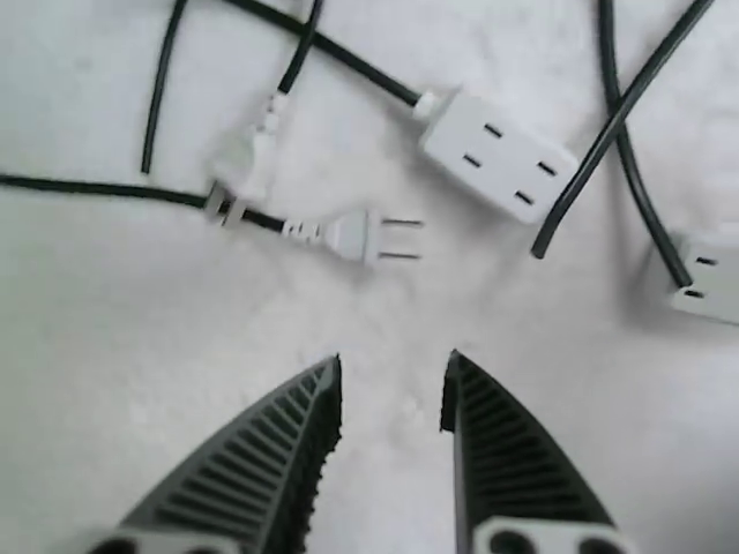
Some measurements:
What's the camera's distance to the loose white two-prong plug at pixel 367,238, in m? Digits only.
0.177
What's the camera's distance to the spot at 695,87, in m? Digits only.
0.161
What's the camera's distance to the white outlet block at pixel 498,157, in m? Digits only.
0.164
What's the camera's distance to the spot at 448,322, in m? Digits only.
0.193
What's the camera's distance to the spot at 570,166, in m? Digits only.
0.163
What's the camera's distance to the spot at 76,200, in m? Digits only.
0.191
